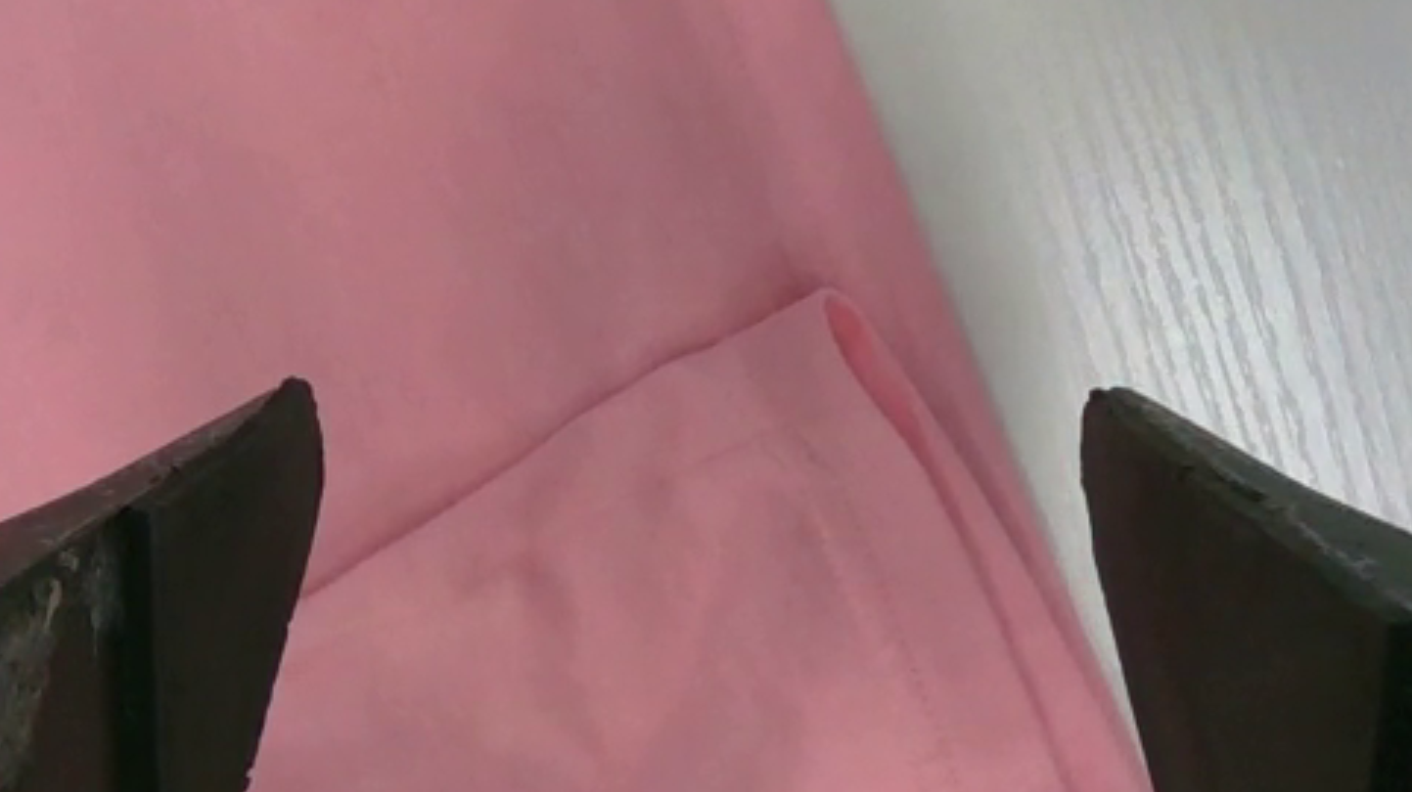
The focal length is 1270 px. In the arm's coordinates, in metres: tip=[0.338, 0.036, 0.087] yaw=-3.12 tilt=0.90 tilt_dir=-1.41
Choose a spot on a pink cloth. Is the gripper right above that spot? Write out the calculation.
Pink cloth: pixel (157, 13)
Where the gripper would land: (770, 370)
Gap right in the picture: about -0.114 m
Gap up in the picture: about 0.063 m
Picture right, in the arm's axes = (cos(yaw), sin(yaw)) = (cos(-3.12), sin(-3.12)) = (-1.000, -0.022)
Picture up, in the arm's axes = (-sin(yaw), cos(yaw)) = (0.022, -1.000)
Move = gap right * picture right + gap up * picture up = -0.114 * (-1.000, -0.022) + 0.063 * (0.022, -1.000) = (0.115, -0.060) m
Goal = tip + move = (0.338, 0.036) + (0.115, -0.060) = (0.453, -0.024) m
Length of the move = sqrt(0.115^2 + (-0.060)^2) = 0.130 m
Lined up (within 0.02 m)? 0.130 >= 0.02, so no
